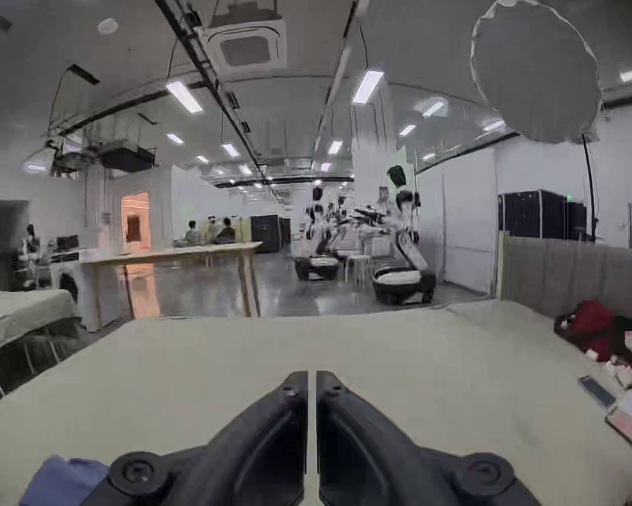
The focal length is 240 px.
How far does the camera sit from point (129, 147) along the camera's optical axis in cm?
465.3

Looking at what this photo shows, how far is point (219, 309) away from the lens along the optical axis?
2757 mm

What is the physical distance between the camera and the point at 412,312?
1.082 metres

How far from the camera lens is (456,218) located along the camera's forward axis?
2966 millimetres

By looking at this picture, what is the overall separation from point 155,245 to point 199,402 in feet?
23.697

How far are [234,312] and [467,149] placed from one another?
9.419 meters

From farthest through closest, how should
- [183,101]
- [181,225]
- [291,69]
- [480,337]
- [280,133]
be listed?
1. [280,133]
2. [181,225]
3. [291,69]
4. [183,101]
5. [480,337]

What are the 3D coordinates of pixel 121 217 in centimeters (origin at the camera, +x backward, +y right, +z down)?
(-592.4, -601.1, -120.7)

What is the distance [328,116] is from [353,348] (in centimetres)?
744.1

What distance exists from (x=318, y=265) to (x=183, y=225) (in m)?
4.958

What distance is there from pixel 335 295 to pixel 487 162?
8.339ft

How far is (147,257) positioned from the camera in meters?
1.686

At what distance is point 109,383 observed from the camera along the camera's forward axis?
46.3cm

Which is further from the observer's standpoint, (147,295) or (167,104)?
(167,104)

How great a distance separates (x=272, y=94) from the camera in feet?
19.775

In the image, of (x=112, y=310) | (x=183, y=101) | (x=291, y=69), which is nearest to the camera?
(x=112, y=310)

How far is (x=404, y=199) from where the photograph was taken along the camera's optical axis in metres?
2.409

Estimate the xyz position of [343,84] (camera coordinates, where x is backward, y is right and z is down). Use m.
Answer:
(-5.658, 0.764, -4.653)

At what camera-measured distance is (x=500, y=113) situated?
41.29 inches

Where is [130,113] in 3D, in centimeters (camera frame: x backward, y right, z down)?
(-526.7, -567.5, -445.6)

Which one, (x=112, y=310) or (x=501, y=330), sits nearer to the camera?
(x=501, y=330)

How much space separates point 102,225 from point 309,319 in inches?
303.60
